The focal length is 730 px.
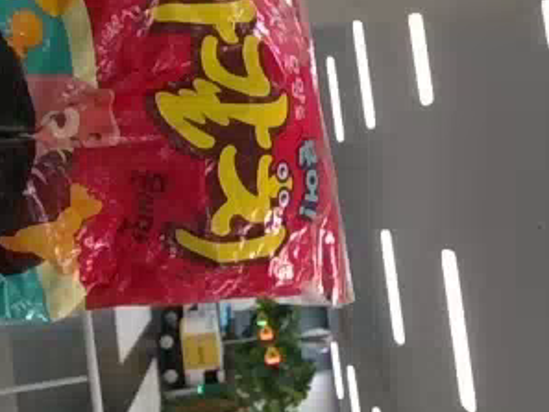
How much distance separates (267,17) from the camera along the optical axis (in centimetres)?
25.1

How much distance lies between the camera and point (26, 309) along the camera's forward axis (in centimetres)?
22.1

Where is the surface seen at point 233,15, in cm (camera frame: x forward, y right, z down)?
(23.7, -1.4, -6.4)

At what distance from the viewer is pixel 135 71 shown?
216 mm

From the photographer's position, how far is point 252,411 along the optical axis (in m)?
8.14

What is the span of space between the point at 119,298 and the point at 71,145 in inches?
2.22

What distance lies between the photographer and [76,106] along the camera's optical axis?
0.669ft

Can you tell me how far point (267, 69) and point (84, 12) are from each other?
62 mm

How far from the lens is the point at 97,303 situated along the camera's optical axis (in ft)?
0.76

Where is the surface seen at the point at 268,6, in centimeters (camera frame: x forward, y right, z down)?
(25.3, -0.2, -7.1)

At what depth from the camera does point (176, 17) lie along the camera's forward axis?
224mm

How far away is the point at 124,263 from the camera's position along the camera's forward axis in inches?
9.02

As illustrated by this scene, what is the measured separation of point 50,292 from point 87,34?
3.10 inches

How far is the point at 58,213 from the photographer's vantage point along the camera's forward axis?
21.4 cm

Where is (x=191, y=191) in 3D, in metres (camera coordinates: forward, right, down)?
(0.224, -0.025, -0.005)
